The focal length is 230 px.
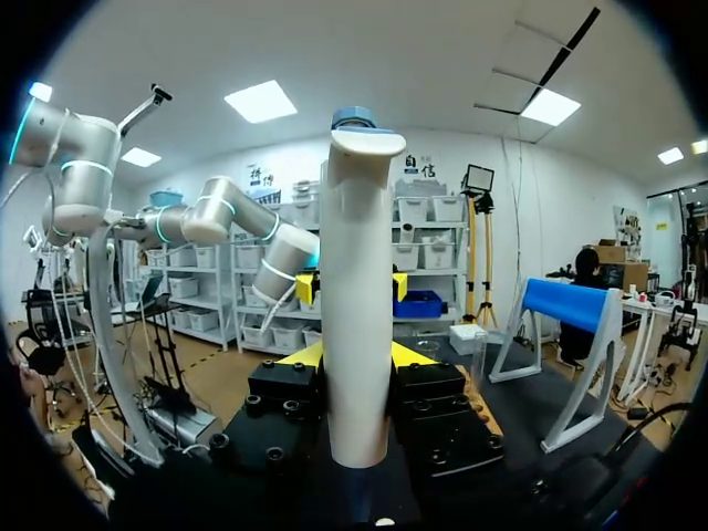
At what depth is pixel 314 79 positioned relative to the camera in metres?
1.596

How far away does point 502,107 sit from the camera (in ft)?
5.738

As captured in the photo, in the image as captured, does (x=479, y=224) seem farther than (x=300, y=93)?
Yes

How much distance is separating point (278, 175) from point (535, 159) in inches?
136.92

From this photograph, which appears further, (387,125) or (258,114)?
(387,125)

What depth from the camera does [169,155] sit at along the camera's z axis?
8.018ft

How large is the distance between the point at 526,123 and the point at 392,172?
184.4 centimetres

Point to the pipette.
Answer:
(356, 300)

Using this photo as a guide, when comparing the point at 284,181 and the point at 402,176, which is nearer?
the point at 402,176

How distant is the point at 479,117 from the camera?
204.2 centimetres

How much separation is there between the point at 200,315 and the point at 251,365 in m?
1.082

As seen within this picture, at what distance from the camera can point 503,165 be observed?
2.345 meters

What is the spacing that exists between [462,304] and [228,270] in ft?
8.852

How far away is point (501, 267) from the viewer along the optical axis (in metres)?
2.359

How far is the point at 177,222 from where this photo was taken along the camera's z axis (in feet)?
1.702

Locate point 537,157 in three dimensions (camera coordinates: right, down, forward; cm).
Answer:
(244.0, -137.5, 227.1)

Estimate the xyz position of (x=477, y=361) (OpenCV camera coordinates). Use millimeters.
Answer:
(181, 157, 297)

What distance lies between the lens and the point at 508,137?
232.0 centimetres
